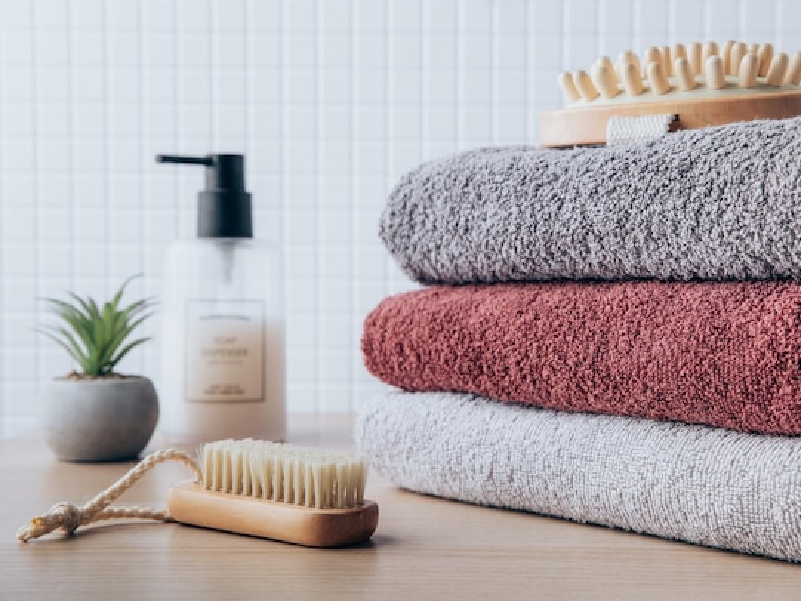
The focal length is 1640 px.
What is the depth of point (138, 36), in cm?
124.9
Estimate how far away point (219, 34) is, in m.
1.247
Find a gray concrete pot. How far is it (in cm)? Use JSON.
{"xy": [99, 418], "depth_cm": 98.5}
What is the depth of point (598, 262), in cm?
80.0
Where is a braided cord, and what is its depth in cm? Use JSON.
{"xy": [105, 499], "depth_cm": 81.3}
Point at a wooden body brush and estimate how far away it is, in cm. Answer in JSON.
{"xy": [246, 496], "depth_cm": 78.8}
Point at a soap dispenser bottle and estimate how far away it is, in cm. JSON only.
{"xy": [221, 320], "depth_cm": 101.6}
